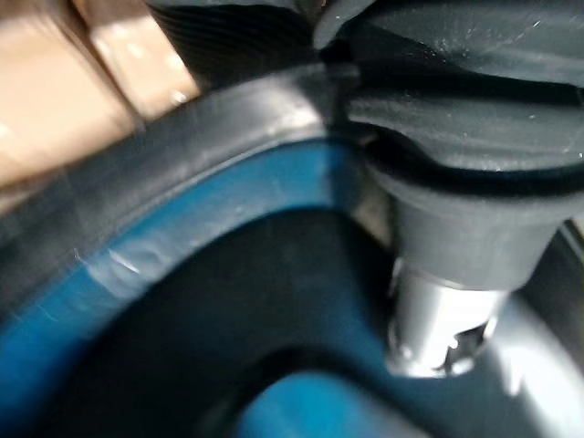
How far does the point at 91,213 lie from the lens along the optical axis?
74mm

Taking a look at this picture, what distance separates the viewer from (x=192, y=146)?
0.253 ft

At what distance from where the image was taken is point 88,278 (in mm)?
79

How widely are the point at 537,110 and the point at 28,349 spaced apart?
0.396 ft

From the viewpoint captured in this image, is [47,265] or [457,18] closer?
[457,18]

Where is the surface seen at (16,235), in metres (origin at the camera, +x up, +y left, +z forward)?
(-0.002, 0.070, 0.067)

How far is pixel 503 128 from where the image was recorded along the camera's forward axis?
43mm

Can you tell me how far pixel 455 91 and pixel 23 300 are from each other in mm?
106

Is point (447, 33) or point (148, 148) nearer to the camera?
point (447, 33)

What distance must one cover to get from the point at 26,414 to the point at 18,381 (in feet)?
0.04

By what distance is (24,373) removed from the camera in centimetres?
7.1

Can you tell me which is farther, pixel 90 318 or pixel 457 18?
pixel 90 318

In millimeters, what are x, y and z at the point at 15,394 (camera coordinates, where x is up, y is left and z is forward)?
(-44, 74, 70)

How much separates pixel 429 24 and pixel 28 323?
0.359 ft

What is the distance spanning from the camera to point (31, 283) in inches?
2.74

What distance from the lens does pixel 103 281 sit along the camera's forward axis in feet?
0.27

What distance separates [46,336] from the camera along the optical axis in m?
0.07

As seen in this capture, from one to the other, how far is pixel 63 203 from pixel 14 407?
0.06 meters

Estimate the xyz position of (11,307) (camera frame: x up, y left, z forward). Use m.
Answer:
(-0.020, 0.071, 0.067)

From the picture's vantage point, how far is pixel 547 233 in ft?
0.20

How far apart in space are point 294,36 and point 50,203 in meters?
0.08
